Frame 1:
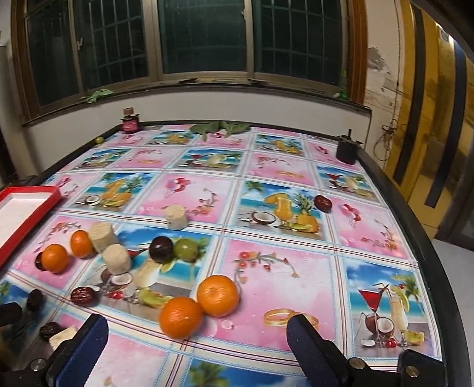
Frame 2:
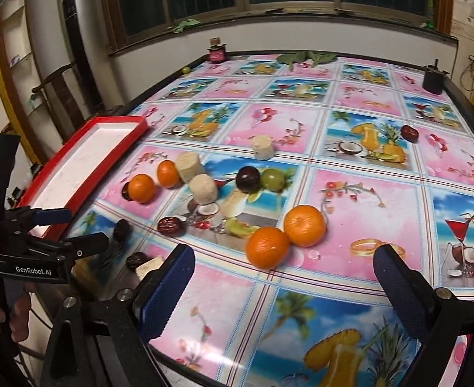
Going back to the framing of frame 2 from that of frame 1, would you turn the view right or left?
left
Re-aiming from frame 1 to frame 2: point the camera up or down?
down
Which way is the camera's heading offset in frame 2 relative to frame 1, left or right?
left
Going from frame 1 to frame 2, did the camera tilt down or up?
down
